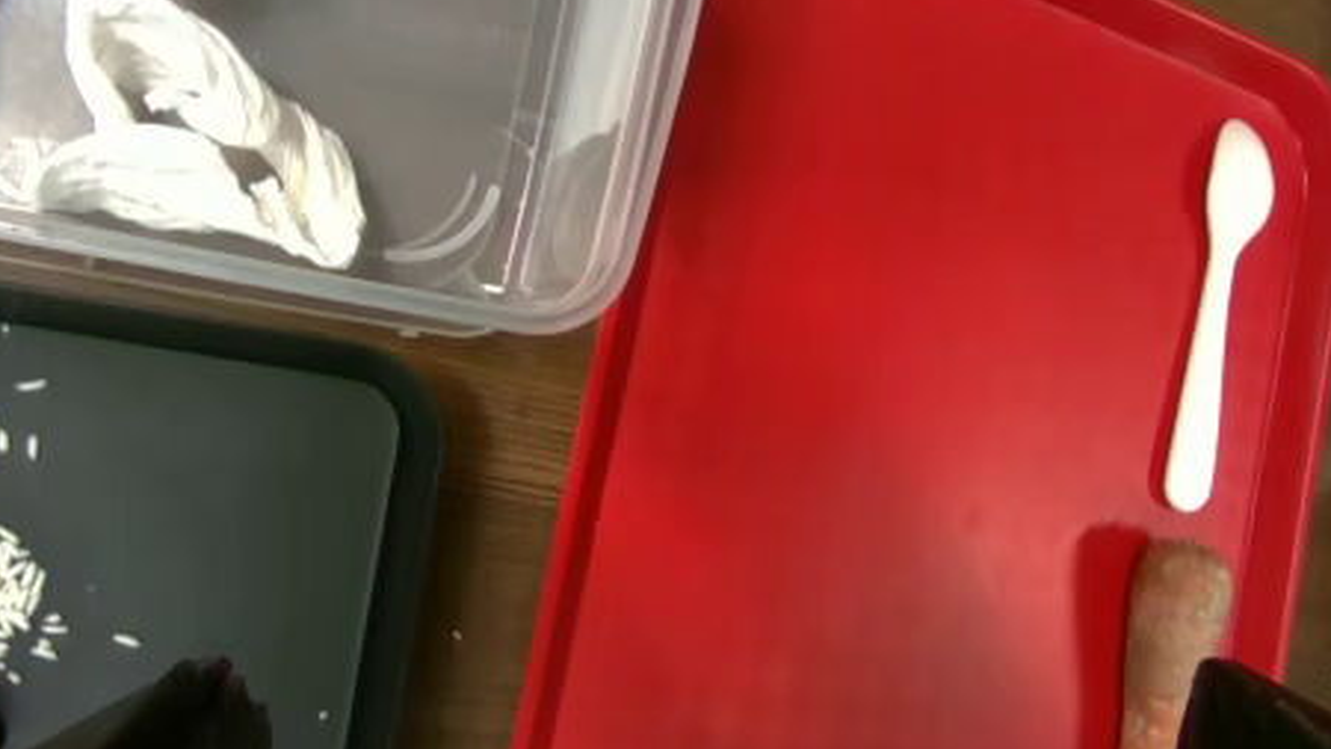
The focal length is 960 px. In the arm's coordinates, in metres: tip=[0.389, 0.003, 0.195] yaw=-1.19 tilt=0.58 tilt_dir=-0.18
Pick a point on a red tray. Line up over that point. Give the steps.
Red tray: pixel (862, 504)
Going straight down, the gripper lands at: (493, 495)
Error right in the picture ≈ 0.124 m
Error up in the picture ≈ -0.007 m
Picture right, in the arm's axes = (cos(yaw), sin(yaw)) = (cos(-1.19), sin(-1.19)) = (0.372, -0.928)
Picture up, in the arm's axes = (-sin(yaw), cos(yaw)) = (0.928, 0.372)
Move = error right × picture right + error up × picture up = 0.124 × (0.372, -0.928) + (-0.007) × (0.928, 0.372) = (0.040, -0.118) m
Goal = tip + move = (0.389, 0.003) + (0.040, -0.118) = (0.429, -0.115) m
Distance to move = √(0.040² + (-0.118)²) = 0.125 m
Lined up to begin with (within 0.02 m)? 0.125 ≥ 0.02, so no
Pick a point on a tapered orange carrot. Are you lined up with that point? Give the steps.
Tapered orange carrot: pixel (1178, 590)
Going straight down, the gripper lands at: (493, 495)
Error right in the picture ≈ 0.241 m
Error up in the picture ≈ -0.038 m
Picture right, in the arm's axes = (cos(yaw), sin(yaw)) = (cos(-1.19), sin(-1.19)) = (0.372, -0.928)
Picture up, in the arm's axes = (-sin(yaw), cos(yaw)) = (0.928, 0.372)
Move = error right × picture right + error up × picture up = 0.241 × (0.372, -0.928) + (-0.038) × (0.928, 0.372) = (0.054, -0.238) m
Goal = tip + move = (0.389, 0.003) + (0.054, -0.238) = (0.443, -0.235) m
Distance to move = √(0.054² + (-0.238)²) = 0.244 m
Lined up (within 0.02 m)? 0.244 ≥ 0.02, so no
